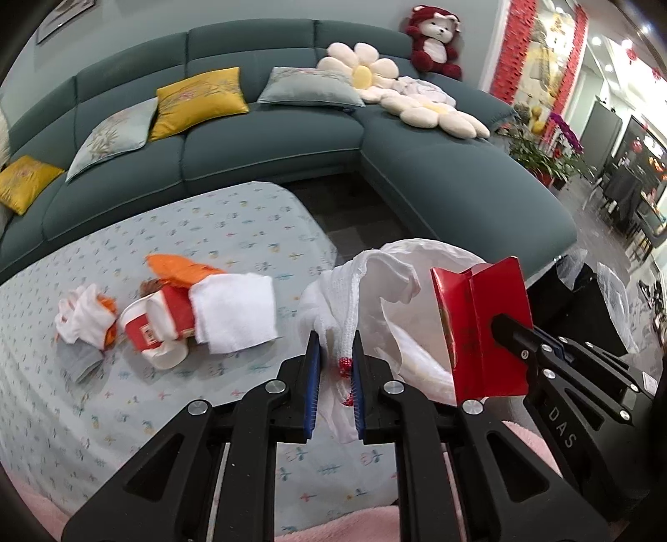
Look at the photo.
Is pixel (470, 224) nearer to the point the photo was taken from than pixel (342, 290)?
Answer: no
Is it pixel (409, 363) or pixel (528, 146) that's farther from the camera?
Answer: pixel (528, 146)
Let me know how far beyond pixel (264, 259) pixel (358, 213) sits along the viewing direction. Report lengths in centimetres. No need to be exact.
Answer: around 78 cm
